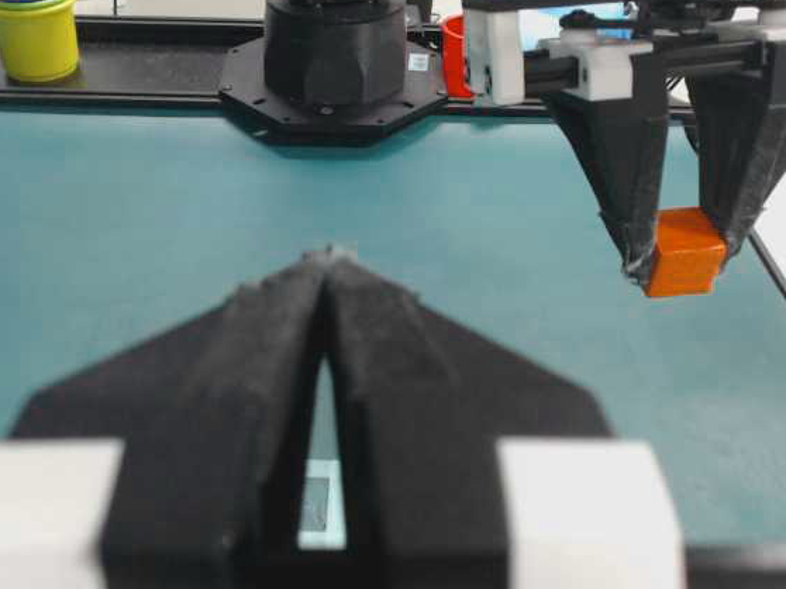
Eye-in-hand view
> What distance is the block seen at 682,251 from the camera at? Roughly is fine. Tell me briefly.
The block seen at 682,251 is at a depth of 317 millimetres.
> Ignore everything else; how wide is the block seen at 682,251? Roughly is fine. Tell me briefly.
Side to side, the width of the block seen at 682,251 is about 26 millimetres.
